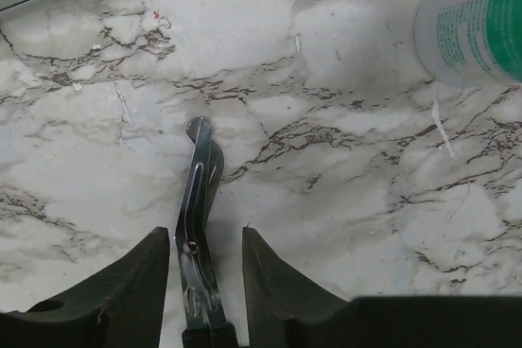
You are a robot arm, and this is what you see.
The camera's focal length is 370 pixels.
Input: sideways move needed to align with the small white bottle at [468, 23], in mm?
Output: 82 mm to the right.
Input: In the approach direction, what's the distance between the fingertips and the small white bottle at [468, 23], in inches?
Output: About 1.2 in.
